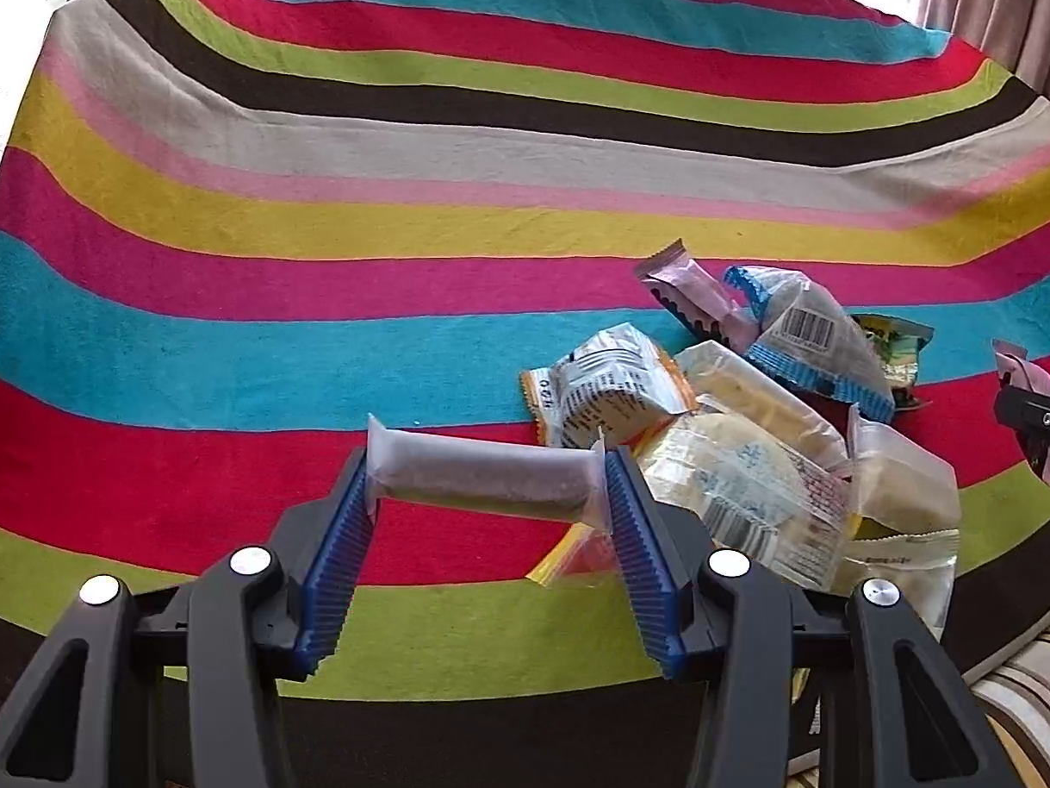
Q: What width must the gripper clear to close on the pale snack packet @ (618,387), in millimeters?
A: about 41 mm
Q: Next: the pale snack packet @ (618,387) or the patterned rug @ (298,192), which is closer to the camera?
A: the pale snack packet
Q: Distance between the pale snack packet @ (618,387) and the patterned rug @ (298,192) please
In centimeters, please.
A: about 23.5 cm
